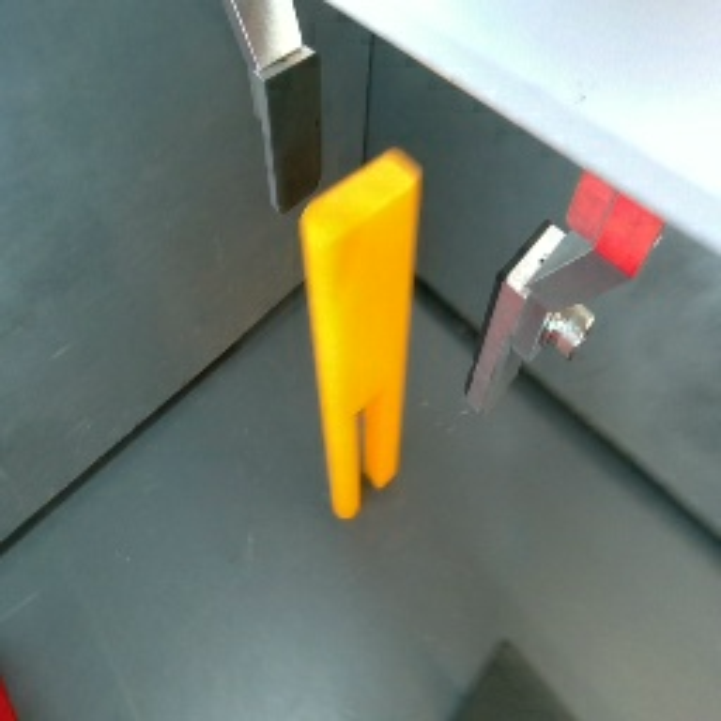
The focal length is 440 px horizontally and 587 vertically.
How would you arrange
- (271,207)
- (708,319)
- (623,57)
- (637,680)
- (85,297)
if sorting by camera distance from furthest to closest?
1. (271,207)
2. (85,297)
3. (708,319)
4. (637,680)
5. (623,57)

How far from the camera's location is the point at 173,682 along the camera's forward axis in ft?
0.689

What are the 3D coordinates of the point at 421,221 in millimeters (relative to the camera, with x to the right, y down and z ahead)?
(50, -77, 318)

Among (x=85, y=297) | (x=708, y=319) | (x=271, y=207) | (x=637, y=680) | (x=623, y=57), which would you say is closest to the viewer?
(x=623, y=57)

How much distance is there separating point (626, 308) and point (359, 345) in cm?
17.7

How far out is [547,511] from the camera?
9.62 inches

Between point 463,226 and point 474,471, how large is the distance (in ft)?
0.412

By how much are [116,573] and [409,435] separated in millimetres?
173

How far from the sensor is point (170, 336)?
27.5 cm

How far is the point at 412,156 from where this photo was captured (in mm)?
323

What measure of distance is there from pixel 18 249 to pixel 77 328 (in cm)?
4.1

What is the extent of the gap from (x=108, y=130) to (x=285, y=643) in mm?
236

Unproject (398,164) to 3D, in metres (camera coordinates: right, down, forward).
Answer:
(0.015, -0.047, 0.140)

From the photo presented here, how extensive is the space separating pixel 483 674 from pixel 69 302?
0.256 m

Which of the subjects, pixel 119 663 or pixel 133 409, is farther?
pixel 133 409

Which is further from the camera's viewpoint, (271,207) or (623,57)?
(271,207)

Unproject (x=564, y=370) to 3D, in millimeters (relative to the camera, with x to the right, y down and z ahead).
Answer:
(128, 3, 265)

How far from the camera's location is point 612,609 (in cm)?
22.0

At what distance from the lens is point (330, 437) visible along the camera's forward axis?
19.7 cm

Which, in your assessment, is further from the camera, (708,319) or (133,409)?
(133,409)

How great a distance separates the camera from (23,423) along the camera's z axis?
23.8 cm

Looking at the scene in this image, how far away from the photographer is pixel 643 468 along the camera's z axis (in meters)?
0.244

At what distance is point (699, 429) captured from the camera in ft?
0.754
